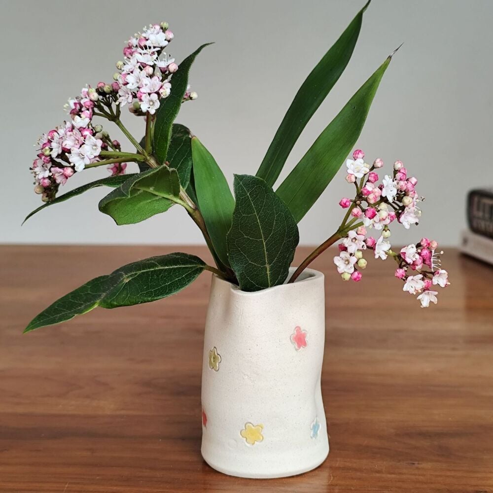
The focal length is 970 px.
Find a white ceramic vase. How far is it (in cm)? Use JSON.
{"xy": [265, 378], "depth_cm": 49.5}
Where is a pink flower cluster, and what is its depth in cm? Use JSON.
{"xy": [379, 218], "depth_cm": 46.1}
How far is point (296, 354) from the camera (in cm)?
49.8
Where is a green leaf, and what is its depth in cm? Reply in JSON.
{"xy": [124, 287], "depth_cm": 47.0}
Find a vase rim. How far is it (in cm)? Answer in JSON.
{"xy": [297, 282], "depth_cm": 49.7}
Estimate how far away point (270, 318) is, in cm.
49.1
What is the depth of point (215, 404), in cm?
50.5
